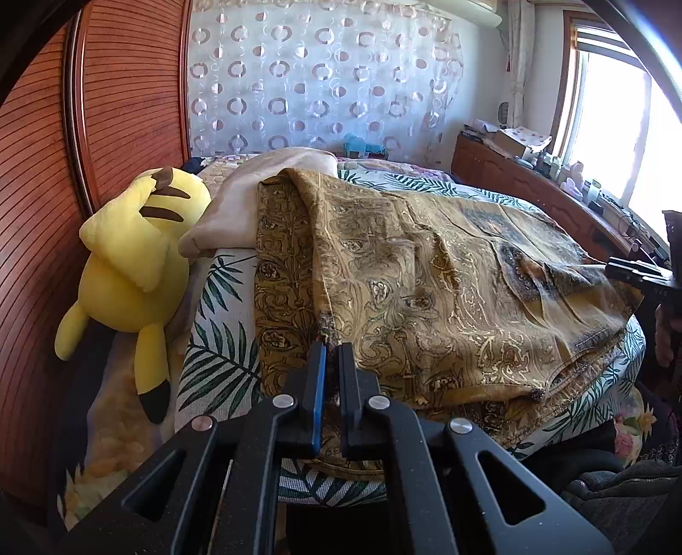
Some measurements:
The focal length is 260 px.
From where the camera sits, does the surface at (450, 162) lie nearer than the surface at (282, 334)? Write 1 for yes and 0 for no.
0
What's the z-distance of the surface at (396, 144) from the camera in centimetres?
179.9
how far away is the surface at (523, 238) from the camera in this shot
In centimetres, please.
31.5
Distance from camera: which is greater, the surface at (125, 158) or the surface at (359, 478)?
surface at (125, 158)
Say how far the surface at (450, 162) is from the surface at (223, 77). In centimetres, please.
195.2
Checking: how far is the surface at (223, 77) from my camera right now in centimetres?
129.4
